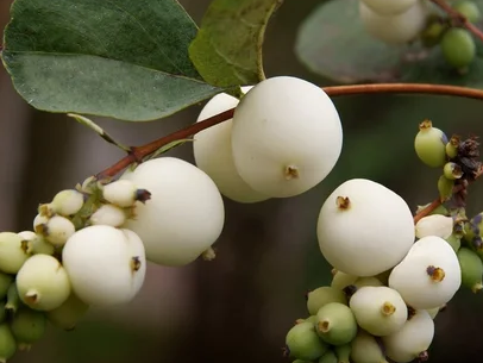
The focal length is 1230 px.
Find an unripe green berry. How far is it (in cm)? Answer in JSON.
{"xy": [43, 282], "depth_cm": 11.8}
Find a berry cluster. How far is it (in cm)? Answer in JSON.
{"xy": [391, 269], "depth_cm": 13.1}
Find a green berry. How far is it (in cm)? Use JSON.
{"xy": [431, 145], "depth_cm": 13.5}
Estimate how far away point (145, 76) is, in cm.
13.6
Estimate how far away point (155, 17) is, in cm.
13.6
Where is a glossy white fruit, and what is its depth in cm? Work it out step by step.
Location: (286, 136)
Opposite edges: (274, 196), (298, 79)
Apparent size = √((298 - 274)² + (196 - 79)²) = 119 px
Actual size ≈ 1.2 cm
Depth = focal length × actual size / apparent size = 1230 × 1.2 / 119 = 12.4 cm
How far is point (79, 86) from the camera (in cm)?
13.1
